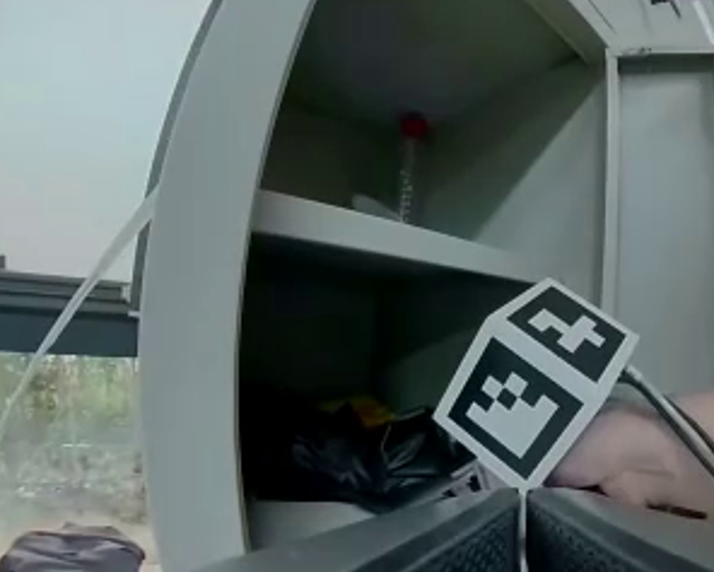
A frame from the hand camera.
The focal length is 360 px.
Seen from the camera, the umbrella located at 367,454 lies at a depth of 26 cm.
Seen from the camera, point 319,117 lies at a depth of 54 cm.
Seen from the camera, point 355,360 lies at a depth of 58 cm.
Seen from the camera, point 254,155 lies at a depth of 13 cm.
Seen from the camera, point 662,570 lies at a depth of 4 cm.
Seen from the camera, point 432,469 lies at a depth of 24 cm.
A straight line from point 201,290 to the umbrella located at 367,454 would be 19 cm long.
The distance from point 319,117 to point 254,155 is 46 cm.
